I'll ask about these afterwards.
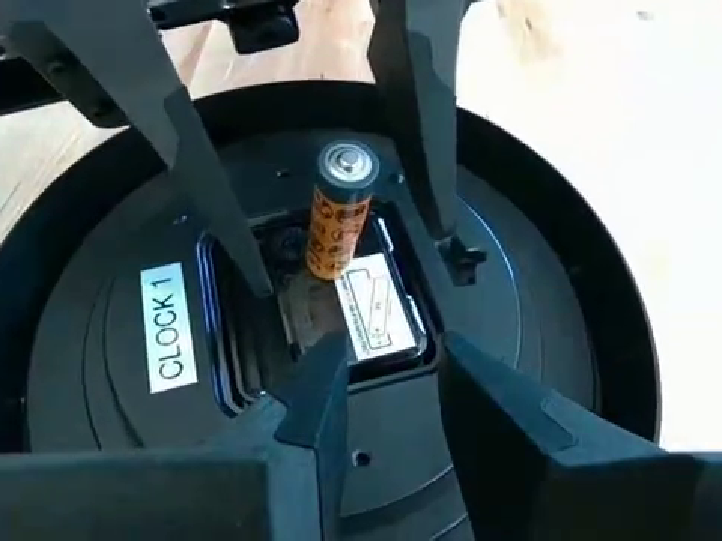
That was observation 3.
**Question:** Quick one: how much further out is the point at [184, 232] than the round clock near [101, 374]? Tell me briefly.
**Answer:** 23 mm.

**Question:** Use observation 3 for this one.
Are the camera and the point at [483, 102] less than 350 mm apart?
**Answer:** yes

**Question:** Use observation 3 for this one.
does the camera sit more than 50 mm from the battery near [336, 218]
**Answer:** yes

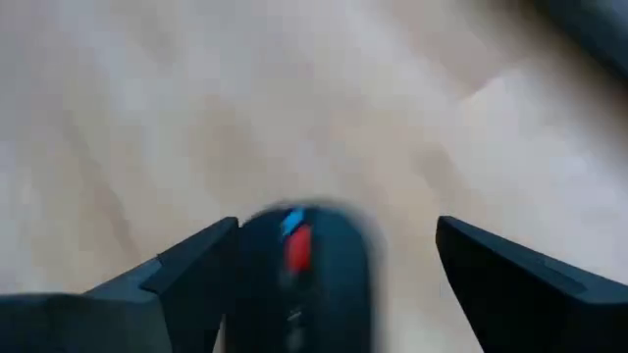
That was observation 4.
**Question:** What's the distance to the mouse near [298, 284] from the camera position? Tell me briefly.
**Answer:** 113 mm from the camera.

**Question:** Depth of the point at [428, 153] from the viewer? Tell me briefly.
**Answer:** Close to 156 mm.

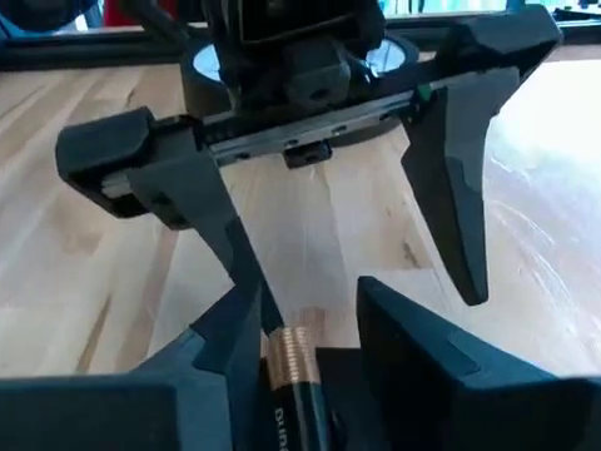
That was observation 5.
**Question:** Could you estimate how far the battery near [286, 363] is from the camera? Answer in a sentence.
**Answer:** I'd say 112 mm.

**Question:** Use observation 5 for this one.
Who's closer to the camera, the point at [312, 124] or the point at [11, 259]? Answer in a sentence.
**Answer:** The point at [312, 124] is nearer the lens.

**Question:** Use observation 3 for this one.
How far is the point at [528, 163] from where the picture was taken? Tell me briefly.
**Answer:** Around 182 mm.

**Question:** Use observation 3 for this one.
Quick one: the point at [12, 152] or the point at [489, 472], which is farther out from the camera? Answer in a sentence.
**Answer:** The point at [12, 152] is more distant.

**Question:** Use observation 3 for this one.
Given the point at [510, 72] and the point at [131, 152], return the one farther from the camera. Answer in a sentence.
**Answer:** The point at [510, 72] sits farther back.

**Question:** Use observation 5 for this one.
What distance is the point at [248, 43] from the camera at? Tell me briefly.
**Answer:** Approximately 134 mm.

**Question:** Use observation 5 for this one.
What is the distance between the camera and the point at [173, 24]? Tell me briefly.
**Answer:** Somewhere near 432 mm.

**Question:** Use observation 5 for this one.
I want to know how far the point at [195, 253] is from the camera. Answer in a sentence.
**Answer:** It's 211 mm away.

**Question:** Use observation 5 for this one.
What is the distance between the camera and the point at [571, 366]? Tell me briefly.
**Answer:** Depth: 161 mm.

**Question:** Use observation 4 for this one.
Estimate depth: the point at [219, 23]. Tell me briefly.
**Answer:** Around 184 mm.

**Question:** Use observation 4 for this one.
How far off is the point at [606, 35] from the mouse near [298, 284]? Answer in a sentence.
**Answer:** That's roughly 175 mm.

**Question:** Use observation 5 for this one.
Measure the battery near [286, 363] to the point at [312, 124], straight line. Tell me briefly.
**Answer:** 89 mm or so.

